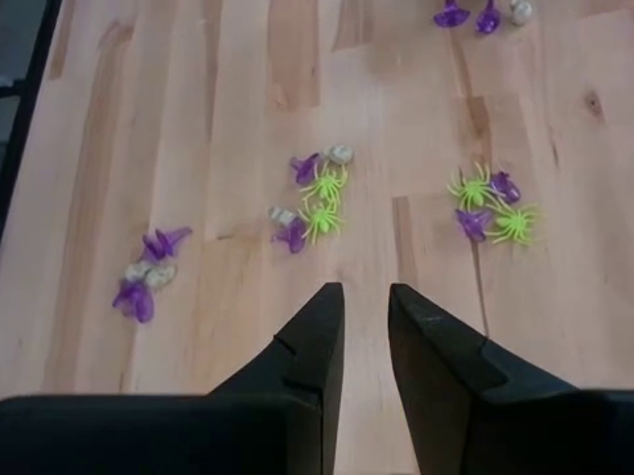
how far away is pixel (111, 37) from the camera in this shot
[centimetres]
40.6 cm

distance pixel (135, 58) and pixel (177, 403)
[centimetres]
41.9 cm

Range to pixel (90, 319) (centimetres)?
30.3 cm

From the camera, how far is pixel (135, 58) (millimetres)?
386 mm

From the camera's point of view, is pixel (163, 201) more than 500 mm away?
nope

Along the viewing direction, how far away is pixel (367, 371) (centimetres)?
23.8 cm

